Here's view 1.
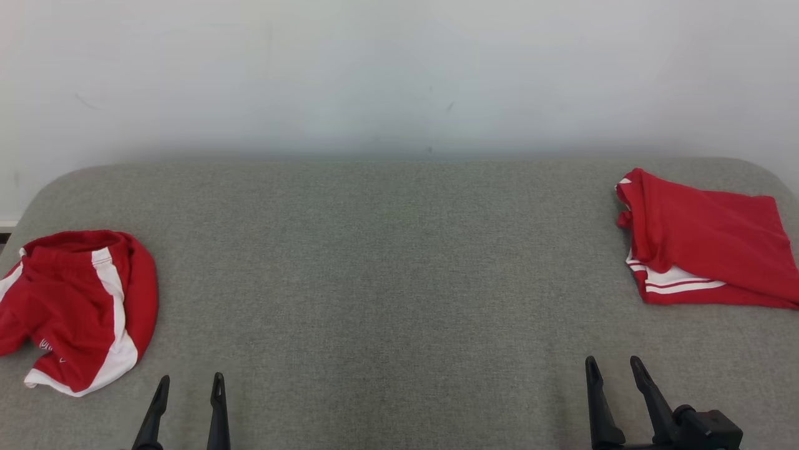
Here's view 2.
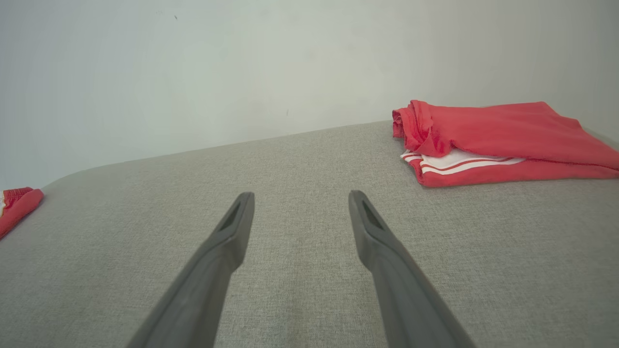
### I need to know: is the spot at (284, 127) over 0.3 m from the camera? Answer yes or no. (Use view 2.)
Yes.

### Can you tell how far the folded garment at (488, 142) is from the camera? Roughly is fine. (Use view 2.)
0.24 m.

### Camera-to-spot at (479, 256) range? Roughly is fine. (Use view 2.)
0.17 m.

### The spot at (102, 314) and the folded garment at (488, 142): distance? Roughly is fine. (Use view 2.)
0.39 m.

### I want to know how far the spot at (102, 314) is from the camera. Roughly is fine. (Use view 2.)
0.19 m.

